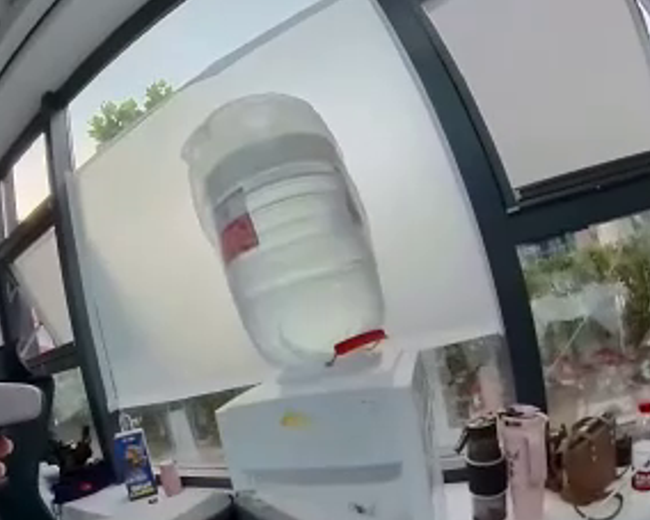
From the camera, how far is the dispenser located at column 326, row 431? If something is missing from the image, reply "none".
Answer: 0.415 meters
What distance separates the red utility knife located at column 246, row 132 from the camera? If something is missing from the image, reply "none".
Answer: none
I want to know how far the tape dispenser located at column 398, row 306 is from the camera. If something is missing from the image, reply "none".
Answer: none
